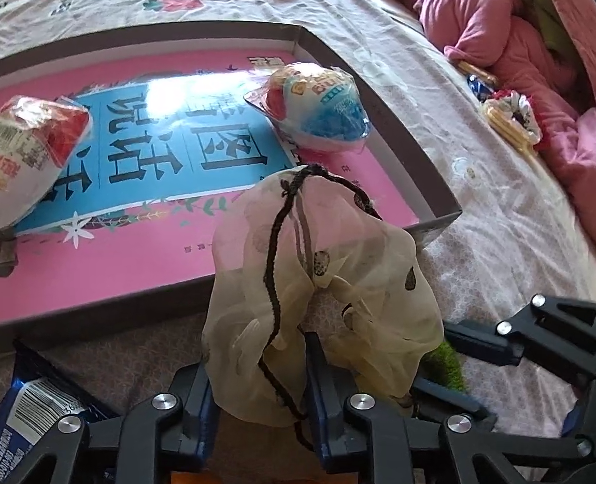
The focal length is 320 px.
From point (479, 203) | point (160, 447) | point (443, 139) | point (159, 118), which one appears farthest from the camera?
point (443, 139)

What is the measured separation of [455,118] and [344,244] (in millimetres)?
322

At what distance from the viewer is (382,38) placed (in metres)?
0.39

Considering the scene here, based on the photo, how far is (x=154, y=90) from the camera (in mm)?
190

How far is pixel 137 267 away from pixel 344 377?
0.316ft

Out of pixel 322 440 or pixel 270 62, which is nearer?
pixel 322 440

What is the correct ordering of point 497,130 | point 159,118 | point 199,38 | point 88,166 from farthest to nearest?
point 497,130 > point 199,38 > point 159,118 > point 88,166

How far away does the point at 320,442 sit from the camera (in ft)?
0.22

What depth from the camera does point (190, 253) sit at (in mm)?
137

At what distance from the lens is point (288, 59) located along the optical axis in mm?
257

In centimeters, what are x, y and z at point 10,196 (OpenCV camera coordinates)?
(-12.0, -2.2, 9.3)

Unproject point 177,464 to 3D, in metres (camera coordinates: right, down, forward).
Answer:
(-0.028, 0.054, 0.060)

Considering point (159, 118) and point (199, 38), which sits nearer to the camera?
point (159, 118)

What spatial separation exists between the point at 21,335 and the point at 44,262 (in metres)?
0.04

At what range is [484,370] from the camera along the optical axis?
0.539ft

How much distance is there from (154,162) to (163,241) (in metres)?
0.05

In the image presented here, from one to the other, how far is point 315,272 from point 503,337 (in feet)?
0.37

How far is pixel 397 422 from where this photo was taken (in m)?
0.07

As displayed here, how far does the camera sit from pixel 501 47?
429 mm

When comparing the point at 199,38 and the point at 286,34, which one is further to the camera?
the point at 286,34

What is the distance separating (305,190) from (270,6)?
389 mm

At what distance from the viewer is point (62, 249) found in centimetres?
11.8

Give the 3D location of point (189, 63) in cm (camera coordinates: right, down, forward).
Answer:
(-8.3, -14.5, 21.8)
